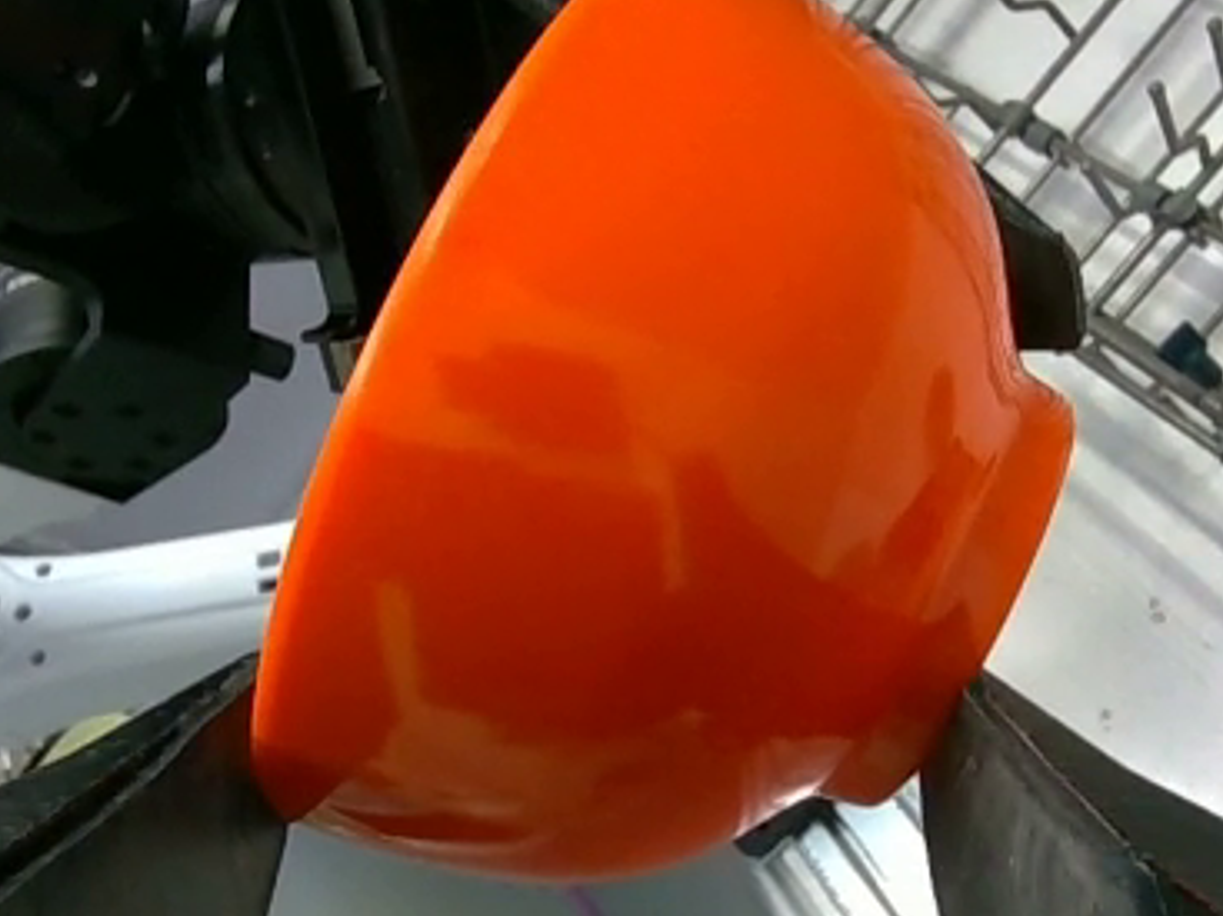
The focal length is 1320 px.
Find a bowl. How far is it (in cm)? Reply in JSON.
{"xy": [661, 401], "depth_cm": 10.6}
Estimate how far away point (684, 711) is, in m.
0.117
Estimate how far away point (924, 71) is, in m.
0.577
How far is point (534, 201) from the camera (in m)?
0.103
